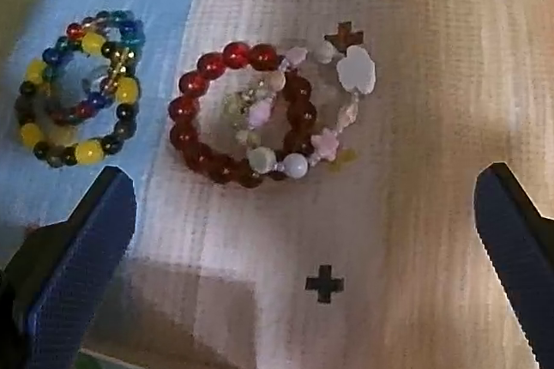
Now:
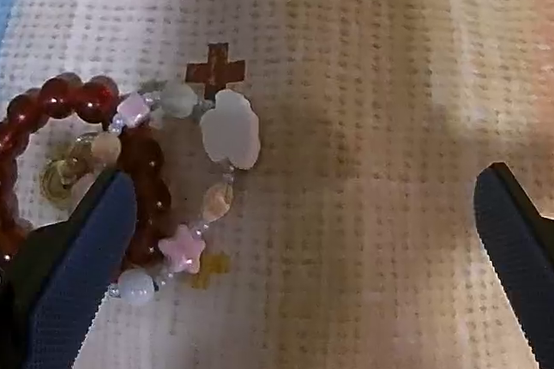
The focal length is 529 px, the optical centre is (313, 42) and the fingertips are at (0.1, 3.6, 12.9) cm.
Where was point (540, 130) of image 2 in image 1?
out of view
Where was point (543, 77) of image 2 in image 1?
out of view
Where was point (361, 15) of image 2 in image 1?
[437, 1]
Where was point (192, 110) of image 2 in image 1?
[331, 58]
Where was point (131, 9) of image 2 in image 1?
[283, 0]
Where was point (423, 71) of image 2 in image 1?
[477, 34]
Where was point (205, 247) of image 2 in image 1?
[339, 144]
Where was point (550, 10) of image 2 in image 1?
out of view
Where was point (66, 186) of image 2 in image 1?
[242, 111]
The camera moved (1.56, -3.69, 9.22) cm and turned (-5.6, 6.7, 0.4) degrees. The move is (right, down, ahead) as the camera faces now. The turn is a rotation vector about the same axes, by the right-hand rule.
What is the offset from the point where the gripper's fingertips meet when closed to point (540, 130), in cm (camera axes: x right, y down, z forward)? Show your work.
Match in image 1: out of view, so can't triangulate
Depth by eye ≈ 15.7 cm
Right of the camera ≈ 7.3 cm
Down from the camera ≈ 2.8 cm
From the fingertips = (right, down, depth) − fingertips = (7.3, 2.8, 15.7) − (0.1, 3.6, 12.9) = (7.2, -0.8, 2.8) cm
Between the fingers? no
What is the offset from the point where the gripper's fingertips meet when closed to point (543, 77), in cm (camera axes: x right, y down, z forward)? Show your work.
Match in image 1: out of view, so can't triangulate
Depth by eye ≈ 16.5 cm
Right of the camera ≈ 7.7 cm
Down from the camera ≈ 1.2 cm
From the fingertips = (right, down, depth) − fingertips = (7.7, 1.2, 16.5) − (0.1, 3.6, 12.9) = (7.6, -2.4, 3.6) cm
Between the fingers? no
